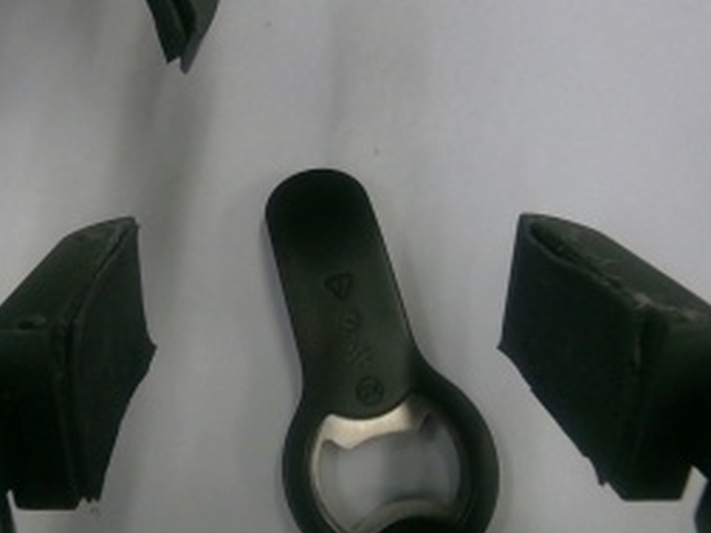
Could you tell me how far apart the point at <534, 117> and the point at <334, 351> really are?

roughly 87 millimetres

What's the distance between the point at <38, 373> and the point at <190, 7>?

roughly 65 millimetres

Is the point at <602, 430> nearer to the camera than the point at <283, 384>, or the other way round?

the point at <602, 430>

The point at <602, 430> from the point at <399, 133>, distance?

roughly 106 millimetres

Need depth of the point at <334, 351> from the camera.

roughly 140 millimetres

